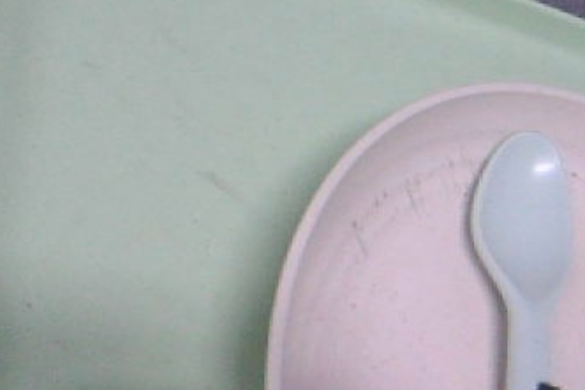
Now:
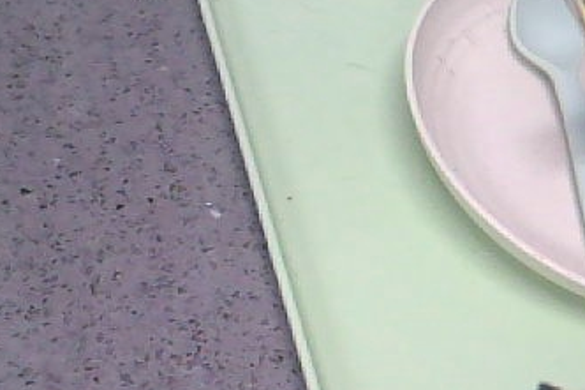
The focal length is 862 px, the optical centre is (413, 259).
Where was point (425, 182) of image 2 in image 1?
out of view
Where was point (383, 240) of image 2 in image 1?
out of view
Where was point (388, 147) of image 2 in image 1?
[209, 364]
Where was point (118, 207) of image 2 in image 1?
out of view
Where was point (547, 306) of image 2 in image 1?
out of view
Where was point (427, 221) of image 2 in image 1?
out of view
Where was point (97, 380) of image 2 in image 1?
out of view
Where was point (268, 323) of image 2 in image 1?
out of view
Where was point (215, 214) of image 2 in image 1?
out of view
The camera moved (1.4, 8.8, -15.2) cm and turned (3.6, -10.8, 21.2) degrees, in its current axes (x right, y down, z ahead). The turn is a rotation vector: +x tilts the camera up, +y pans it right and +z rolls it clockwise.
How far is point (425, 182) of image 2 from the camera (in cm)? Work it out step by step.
In image 1: out of view, so can't triangulate
Depth by eye ≈ 33.8 cm
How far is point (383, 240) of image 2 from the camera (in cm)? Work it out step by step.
In image 1: out of view, so can't triangulate
Depth by eye ≈ 31.9 cm
